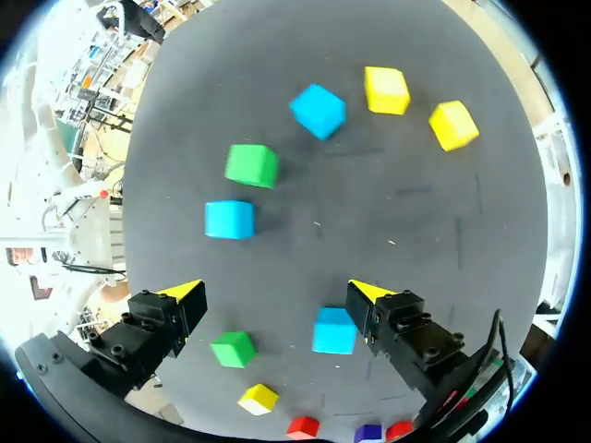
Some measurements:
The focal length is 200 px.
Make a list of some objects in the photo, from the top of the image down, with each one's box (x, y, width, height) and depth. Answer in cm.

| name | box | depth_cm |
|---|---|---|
| yellow cube | [365, 66, 45, 48] | 11.4 |
| blue cube | [289, 84, 57, 56] | 13.1 |
| green cube | [224, 145, 55, 43] | 14.4 |
| blue cube | [205, 200, 50, 40] | 14.9 |
| blue cube | [312, 307, 44, 47] | 12.1 |
| green cube | [211, 331, 46, 37] | 15.1 |

